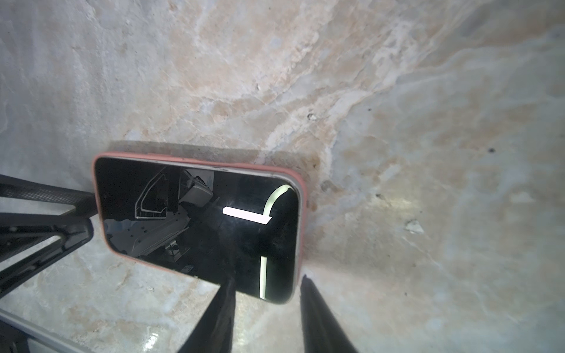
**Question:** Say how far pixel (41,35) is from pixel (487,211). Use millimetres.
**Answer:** 232 millimeters

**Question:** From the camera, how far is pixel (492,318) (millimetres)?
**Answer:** 89 millimeters

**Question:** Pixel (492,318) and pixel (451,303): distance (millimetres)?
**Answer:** 16 millimeters

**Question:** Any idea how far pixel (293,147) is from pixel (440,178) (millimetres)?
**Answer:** 61 millimeters

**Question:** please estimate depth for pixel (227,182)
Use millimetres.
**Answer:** 96 millimeters

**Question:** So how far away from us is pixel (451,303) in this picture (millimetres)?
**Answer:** 92 millimeters

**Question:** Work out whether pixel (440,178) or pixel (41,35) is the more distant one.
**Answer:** pixel (41,35)

